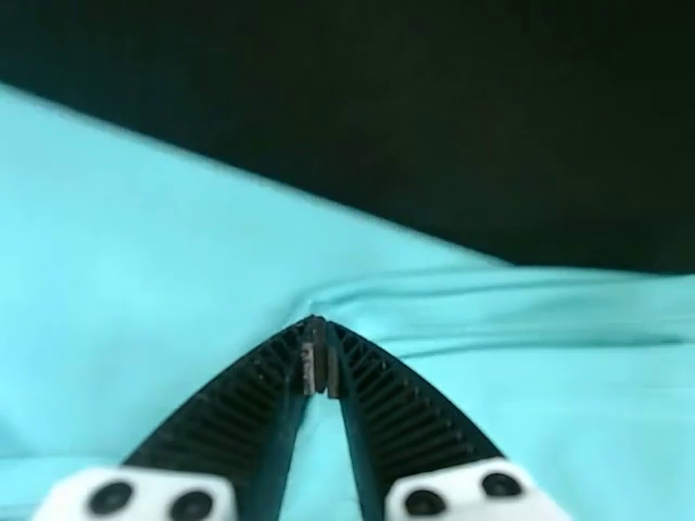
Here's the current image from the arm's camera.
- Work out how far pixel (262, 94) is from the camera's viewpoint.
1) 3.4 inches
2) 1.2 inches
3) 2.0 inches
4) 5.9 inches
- 4
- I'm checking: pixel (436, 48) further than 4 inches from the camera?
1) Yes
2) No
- 1
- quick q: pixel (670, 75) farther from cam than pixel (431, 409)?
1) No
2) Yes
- 2
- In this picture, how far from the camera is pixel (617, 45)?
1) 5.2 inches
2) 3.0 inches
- 1
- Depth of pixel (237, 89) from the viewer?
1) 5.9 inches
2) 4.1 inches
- 1
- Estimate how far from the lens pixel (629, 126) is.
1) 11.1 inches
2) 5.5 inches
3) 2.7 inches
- 2
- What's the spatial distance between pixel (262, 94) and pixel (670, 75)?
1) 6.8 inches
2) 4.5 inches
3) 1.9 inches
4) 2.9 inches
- 2
